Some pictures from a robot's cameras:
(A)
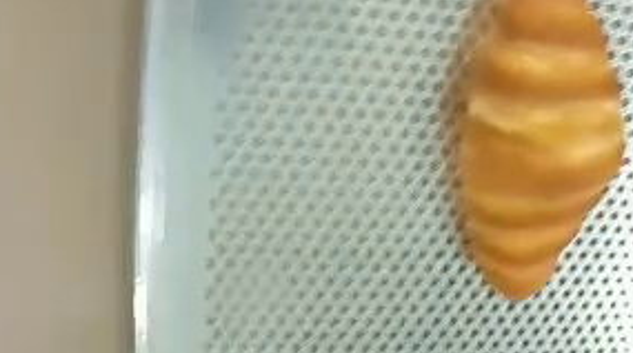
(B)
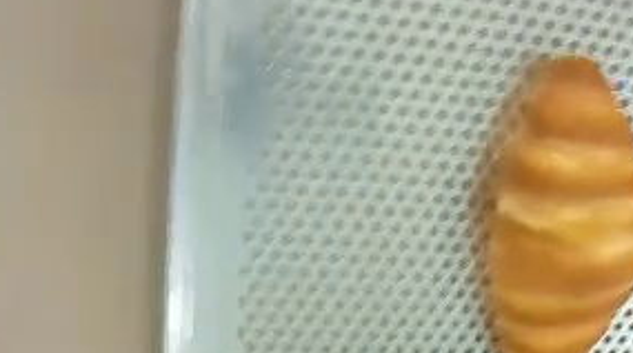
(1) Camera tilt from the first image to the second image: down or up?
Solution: up
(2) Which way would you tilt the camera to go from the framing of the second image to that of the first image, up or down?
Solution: down
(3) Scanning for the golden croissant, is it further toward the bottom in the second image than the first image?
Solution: yes
